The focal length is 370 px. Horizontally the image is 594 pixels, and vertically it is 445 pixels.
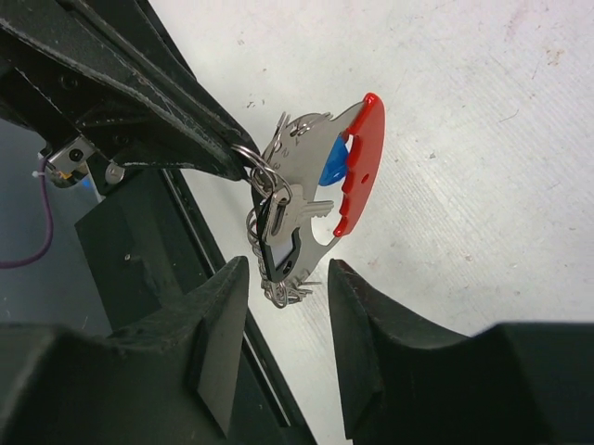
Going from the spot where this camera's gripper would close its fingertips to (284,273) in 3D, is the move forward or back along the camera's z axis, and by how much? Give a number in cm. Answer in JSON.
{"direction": "forward", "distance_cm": 2.3}

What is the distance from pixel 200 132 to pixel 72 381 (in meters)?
0.096

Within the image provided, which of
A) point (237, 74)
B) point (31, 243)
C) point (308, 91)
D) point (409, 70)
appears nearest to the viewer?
point (409, 70)

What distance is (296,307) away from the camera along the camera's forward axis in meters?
0.343

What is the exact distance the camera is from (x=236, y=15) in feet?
1.419

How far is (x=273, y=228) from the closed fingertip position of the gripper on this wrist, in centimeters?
2.0

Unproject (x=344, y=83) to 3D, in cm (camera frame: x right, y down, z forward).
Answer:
(5.0, -13.9, 36.7)

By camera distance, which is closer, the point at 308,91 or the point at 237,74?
the point at 308,91

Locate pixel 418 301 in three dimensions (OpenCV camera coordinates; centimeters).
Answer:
(10.4, 6.8, 30.7)

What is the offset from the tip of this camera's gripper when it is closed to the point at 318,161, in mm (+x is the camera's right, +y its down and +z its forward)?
(13, -43, 0)

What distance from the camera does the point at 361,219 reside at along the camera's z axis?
33.6 cm

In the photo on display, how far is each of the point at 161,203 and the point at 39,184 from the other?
213mm

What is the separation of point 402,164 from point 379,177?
0.077 feet

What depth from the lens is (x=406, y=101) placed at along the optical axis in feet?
1.123

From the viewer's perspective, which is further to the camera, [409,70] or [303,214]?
[409,70]

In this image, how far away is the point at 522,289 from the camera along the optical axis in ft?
0.926

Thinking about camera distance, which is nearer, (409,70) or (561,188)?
(561,188)

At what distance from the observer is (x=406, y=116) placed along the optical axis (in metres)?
0.340

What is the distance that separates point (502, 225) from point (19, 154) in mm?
619

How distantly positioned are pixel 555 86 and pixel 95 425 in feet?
1.242

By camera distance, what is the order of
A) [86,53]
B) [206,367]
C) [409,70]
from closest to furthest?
[206,367] → [86,53] → [409,70]

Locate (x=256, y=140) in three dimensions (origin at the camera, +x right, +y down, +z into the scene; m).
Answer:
(-0.041, -0.086, 0.390)

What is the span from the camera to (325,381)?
0.321m

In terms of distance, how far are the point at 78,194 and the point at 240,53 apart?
0.901 feet

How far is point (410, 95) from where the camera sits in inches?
13.46

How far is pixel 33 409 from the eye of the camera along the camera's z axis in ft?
0.103

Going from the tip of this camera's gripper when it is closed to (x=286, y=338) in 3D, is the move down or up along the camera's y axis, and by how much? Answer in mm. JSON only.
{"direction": "down", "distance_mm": 91}
